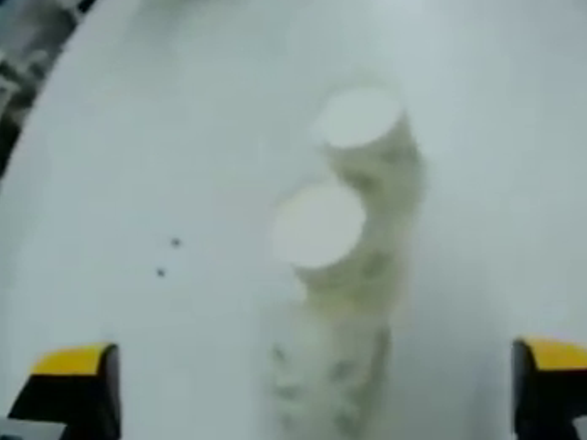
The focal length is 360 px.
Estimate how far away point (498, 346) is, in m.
0.187
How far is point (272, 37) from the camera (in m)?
0.396
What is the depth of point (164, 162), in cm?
36.8
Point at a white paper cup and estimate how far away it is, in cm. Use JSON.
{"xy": [361, 128], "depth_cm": 19.4}
